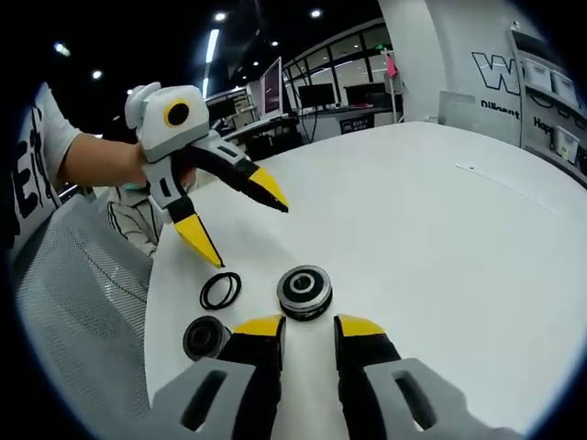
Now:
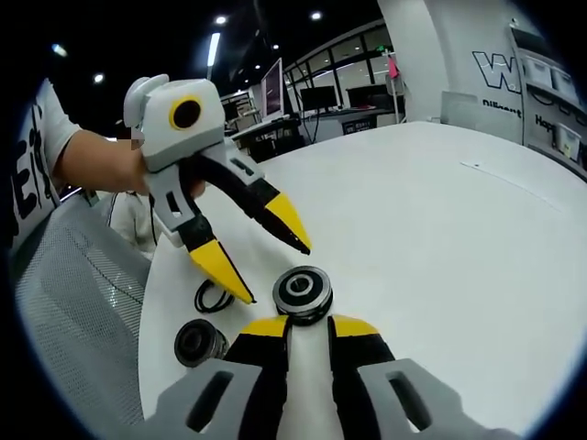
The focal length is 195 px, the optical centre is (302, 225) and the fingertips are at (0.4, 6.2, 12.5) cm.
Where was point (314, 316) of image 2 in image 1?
[315, 312]
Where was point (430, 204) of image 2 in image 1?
[424, 207]
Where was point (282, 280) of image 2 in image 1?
[286, 278]
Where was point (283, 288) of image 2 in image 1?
[287, 286]
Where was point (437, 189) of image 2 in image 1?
[431, 191]
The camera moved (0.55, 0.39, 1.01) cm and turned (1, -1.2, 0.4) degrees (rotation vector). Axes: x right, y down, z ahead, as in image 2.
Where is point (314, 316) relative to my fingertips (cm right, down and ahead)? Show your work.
Same point in image 1: (315, 312)
Lens distortion: small
Corrected for the turn = (315, 312) rotated by (-1, 1.2, -0.4) degrees = (320, 316)
Shift in x = 320 − 314 = 6 px, too small to triangulate
Estimated depth ≈ 12.0 cm
Right of the camera ≈ 0.8 cm
Down from the camera ≈ 6.0 cm
Offset = (right, down, depth) − fingertips = (0.8, 6.0, 12.0) − (0.4, 6.2, 12.5) = (0.4, -0.2, -0.5) cm
Would closing now pinch that exact spot? yes
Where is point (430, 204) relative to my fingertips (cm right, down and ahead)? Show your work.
Same point in image 1: (424, 207)
Lens distortion: too large to triangulate
Estimated depth ≈ 20.2 cm
Right of the camera ≈ 15.9 cm
Down from the camera ≈ -2.6 cm
Offset = (right, down, depth) − fingertips = (15.9, -2.6, 20.2) − (0.4, 6.2, 12.5) = (15.5, -8.8, 7.7) cm
Would closing now pinch that exact spot? no
